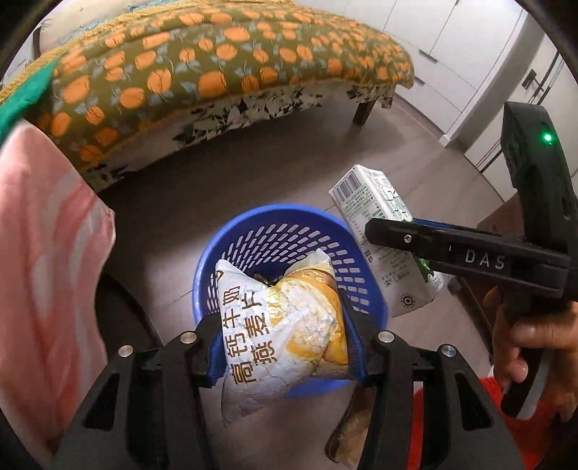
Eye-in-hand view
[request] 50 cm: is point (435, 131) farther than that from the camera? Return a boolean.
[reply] true
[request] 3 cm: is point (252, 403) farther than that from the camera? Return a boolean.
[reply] true
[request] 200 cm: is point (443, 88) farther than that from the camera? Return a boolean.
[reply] false
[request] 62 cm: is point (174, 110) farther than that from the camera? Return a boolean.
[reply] false
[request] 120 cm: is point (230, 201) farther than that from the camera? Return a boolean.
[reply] false
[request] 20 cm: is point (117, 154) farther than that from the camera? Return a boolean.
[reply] true
